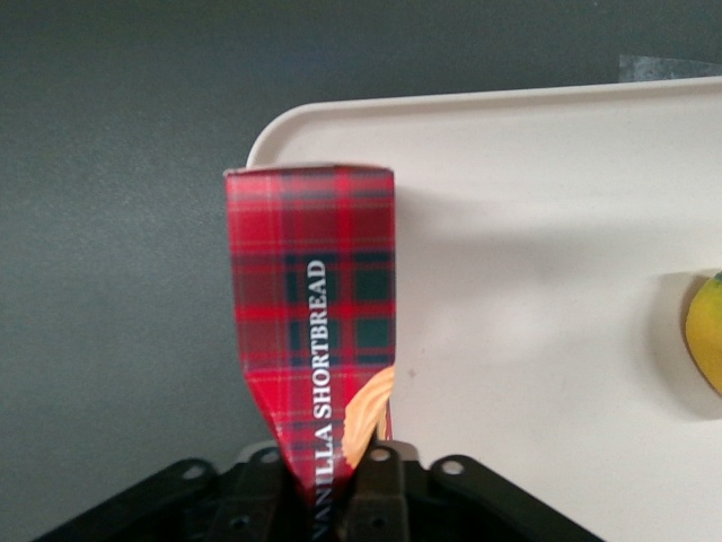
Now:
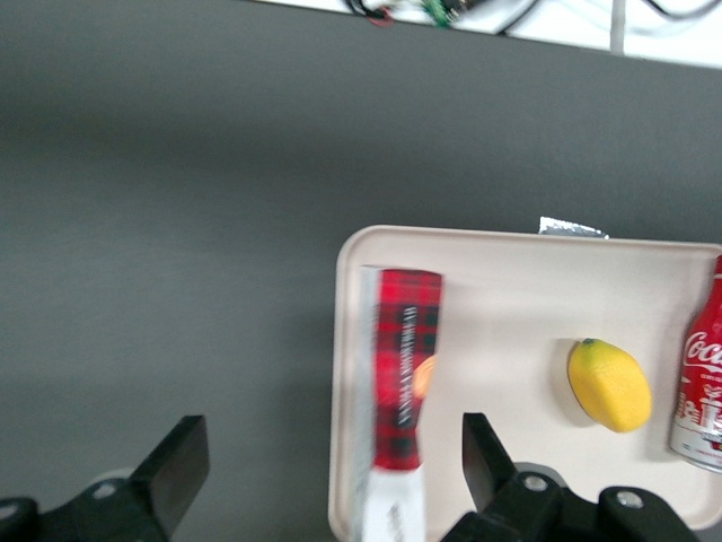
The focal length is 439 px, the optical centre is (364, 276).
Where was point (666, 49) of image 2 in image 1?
out of view
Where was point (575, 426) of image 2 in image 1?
[700, 418]
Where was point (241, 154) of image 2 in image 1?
[38, 3]
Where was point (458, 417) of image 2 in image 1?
[491, 422]
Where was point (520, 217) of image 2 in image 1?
[580, 58]
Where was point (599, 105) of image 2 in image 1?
out of view
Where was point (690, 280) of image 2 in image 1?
out of view
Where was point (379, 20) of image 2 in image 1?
out of view
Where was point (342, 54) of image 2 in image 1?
out of view
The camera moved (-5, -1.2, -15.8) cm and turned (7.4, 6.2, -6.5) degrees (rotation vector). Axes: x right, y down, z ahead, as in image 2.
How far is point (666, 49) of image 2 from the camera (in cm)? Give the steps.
In image 1: out of view, so can't triangulate
Estimated depth: about 40.8 cm
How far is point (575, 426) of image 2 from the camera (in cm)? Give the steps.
In image 1: (700, 418)
Lens distortion: small
Without the rotation = (700, 418) rotated by (-7.4, -6.2, 6.5) degrees = (626, 505)
Parallax in y = 505 - 426 = 79 px
Pixels from centre = 505 - 276 = 229 px
Depth = (focal length * move down - pixels from centre * move ahead) / parallax = (439 * (-1.2) - 229 * (-15.8)) / 79 = (-526.8 - (-3618.2)) / 79 = 3091.4 / 79 = 39.1 cm
